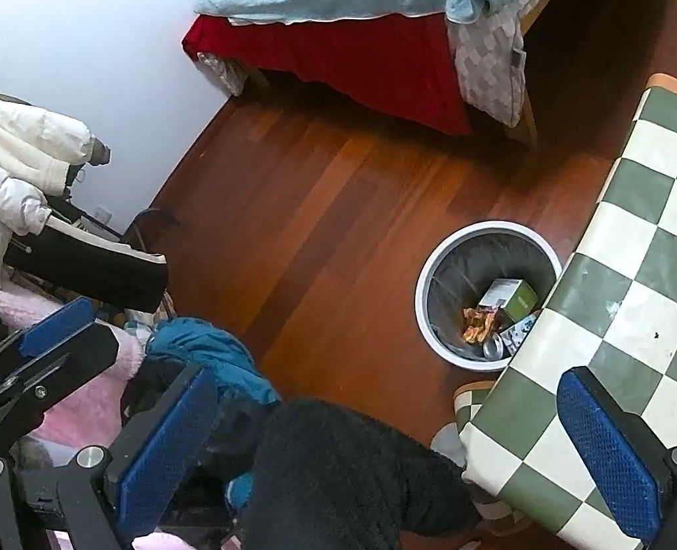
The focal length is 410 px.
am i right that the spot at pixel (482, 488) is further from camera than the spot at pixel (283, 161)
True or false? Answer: False.
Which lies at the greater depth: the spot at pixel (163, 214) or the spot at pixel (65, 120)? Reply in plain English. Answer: The spot at pixel (163, 214), it's more distant.
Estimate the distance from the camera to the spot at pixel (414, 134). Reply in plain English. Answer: I'd estimate 116.5 cm.
